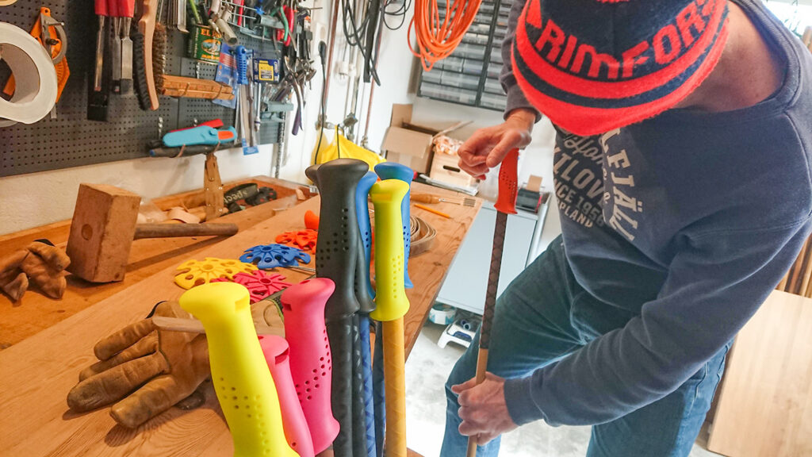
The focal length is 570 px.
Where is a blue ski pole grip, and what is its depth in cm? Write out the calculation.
Position in the image: (365, 227)
Opposite edges: (367, 171), (367, 312)
Span in pixels = 312 − 171 = 141 px
Real span ≈ 14.8 cm
Depth = focal length × real span / span in pixels = 570 × 14.8 / 141 = 59.8 cm
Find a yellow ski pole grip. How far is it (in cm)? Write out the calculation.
Position in the image: (389, 251)
Opposite edges: (389, 181), (389, 319)
Span in pixels = 319 − 181 = 138 px
Real span ≈ 14.7 cm
Depth = focal length × real span / span in pixels = 570 × 14.7 / 138 = 60.7 cm
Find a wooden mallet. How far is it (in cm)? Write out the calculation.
Position in the image: (116, 232)
Opposite edges: (69, 237), (235, 224)
Span in pixels = √((235 − 69)² + (237 − 224)²) = 167 px
Real span ≈ 24.9 cm
Depth = focal length × real span / span in pixels = 570 × 24.9 / 167 = 85.0 cm
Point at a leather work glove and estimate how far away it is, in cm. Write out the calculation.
Position in the image: (148, 366)
Opposite edges: (70, 406), (272, 304)
Span in pixels = √((272 − 70)² + (406 − 304)²) = 226 px
Real span ≈ 24.5 cm
Depth = focal length × real span / span in pixels = 570 × 24.5 / 226 = 61.8 cm
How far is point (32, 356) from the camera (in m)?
0.649
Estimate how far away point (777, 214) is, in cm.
59.0
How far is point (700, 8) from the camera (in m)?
0.464
